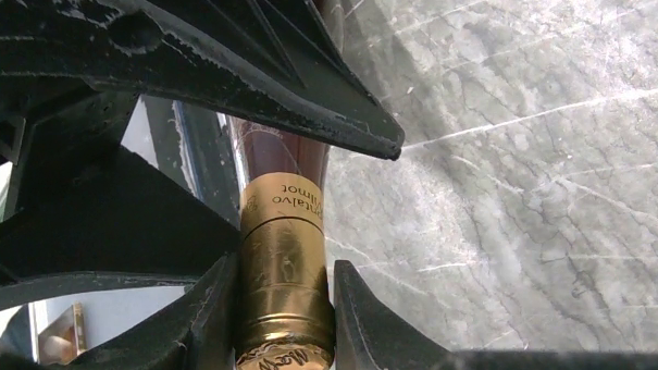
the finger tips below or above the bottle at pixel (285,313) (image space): Above.
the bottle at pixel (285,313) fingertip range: 2.9 centimeters.
